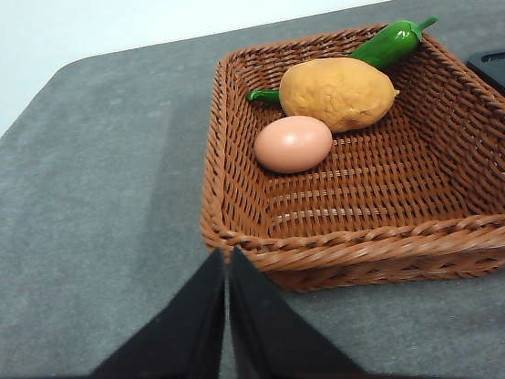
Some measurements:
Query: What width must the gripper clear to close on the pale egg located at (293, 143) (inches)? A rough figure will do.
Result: Around 2 in.
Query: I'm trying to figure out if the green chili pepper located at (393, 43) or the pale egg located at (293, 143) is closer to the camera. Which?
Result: The pale egg.
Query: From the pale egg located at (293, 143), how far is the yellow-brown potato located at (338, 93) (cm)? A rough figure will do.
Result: Around 6 cm.
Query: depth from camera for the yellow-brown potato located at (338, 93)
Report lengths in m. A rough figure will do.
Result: Around 0.32 m.
